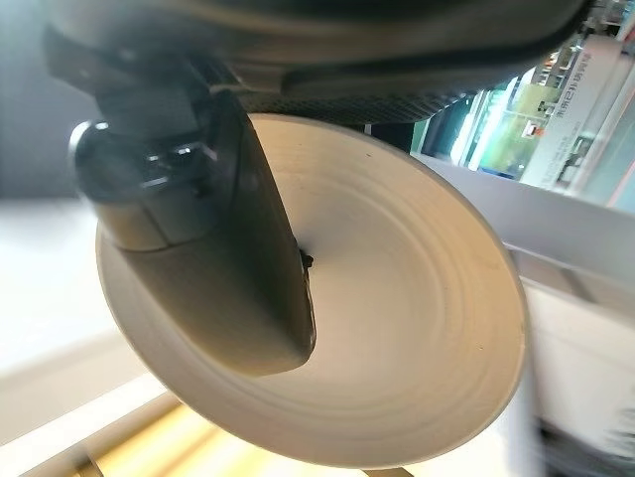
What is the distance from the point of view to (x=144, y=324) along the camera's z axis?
16.7cm

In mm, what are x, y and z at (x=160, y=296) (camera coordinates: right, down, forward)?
(-34, 10, 66)

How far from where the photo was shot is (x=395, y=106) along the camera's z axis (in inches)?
2.90

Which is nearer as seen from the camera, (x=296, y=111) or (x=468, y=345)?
(x=296, y=111)

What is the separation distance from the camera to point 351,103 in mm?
71

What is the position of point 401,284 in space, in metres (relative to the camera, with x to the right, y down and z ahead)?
(0.037, 0.016, 0.131)

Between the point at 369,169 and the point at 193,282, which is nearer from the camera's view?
the point at 193,282

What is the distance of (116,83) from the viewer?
0.144 ft

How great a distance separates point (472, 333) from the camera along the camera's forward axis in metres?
0.126

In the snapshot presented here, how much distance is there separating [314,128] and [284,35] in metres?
0.036

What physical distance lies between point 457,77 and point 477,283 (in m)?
0.080

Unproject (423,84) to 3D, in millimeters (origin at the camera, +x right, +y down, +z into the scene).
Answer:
(22, -33, 62)

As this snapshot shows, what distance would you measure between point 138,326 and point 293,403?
0.100m

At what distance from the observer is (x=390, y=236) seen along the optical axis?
0.120m

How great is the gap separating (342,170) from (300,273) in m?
0.041

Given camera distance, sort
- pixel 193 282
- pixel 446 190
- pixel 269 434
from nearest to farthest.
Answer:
pixel 193 282, pixel 446 190, pixel 269 434

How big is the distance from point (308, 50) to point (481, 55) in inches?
1.28

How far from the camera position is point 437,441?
0.142m

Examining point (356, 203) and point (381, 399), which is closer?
point (356, 203)

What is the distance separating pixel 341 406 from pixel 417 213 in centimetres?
12.5

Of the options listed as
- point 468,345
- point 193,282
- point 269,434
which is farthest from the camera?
point 269,434

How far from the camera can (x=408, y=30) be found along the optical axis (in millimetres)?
50

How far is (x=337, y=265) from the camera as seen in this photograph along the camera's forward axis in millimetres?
133
